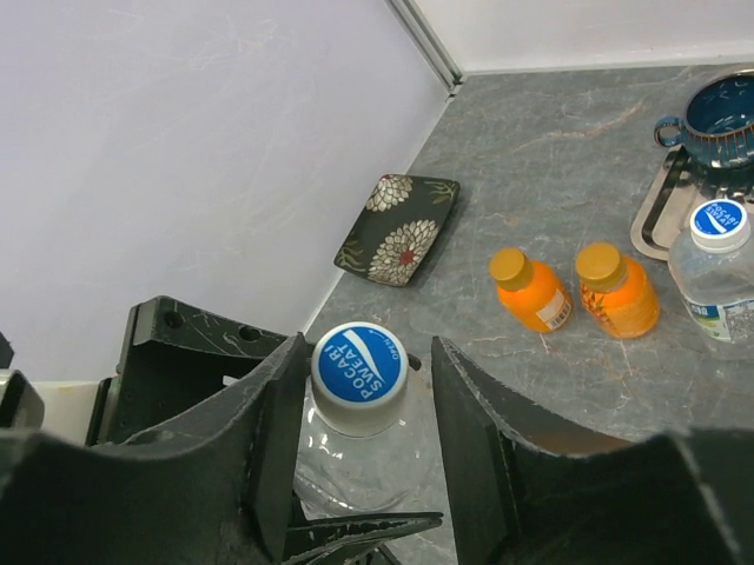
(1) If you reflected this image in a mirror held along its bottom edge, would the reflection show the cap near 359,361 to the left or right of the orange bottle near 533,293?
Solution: Left
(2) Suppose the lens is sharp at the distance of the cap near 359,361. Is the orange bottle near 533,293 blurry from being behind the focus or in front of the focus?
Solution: Behind the focus
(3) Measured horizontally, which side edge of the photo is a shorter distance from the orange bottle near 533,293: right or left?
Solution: Right
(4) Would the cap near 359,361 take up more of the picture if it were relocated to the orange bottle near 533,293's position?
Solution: No
